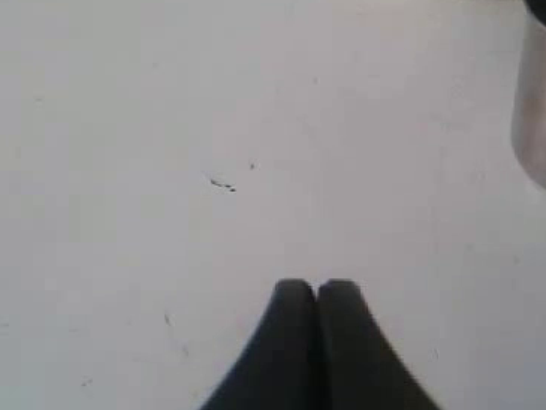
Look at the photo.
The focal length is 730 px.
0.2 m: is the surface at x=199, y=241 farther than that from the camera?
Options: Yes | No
Yes
